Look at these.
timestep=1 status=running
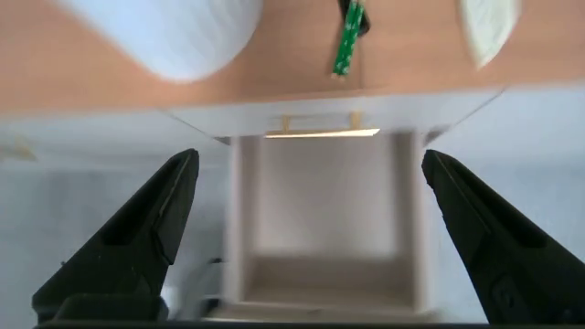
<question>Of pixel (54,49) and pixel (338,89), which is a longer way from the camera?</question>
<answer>Pixel (54,49) is the farther one.</answer>
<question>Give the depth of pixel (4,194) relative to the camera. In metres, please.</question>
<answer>The depth is 0.896 metres.</answer>
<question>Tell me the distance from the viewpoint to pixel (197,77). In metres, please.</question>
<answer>Somewhere near 0.289 metres.</answer>
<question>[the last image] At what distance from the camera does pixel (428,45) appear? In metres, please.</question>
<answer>That's 0.261 metres.</answer>
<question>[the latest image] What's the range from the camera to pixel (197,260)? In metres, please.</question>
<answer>About 1.045 metres from the camera.</answer>
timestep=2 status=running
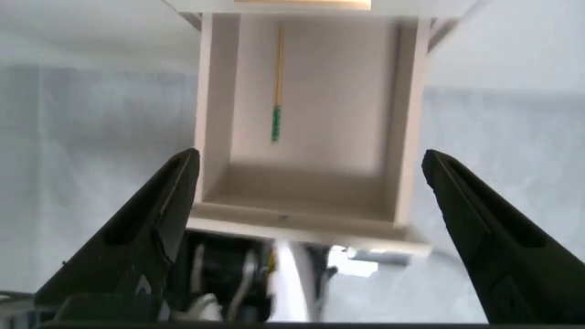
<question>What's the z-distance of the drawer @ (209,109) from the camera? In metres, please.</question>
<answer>Approximately 0.480 metres.</answer>
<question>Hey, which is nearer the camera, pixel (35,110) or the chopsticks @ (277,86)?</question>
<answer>The chopsticks @ (277,86), it seems.</answer>
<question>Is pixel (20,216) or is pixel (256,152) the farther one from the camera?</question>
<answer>Pixel (20,216) sits farther back.</answer>
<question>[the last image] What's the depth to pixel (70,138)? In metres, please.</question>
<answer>About 1.052 metres from the camera.</answer>
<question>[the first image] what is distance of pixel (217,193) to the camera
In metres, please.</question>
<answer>1.048 metres, roughly.</answer>
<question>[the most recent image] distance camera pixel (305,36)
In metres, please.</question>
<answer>Depth: 0.566 metres.</answer>
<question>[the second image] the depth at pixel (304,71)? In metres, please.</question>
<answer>0.575 metres, roughly.</answer>
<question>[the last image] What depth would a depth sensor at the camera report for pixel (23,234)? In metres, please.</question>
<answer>I'd estimate 1.078 metres.</answer>
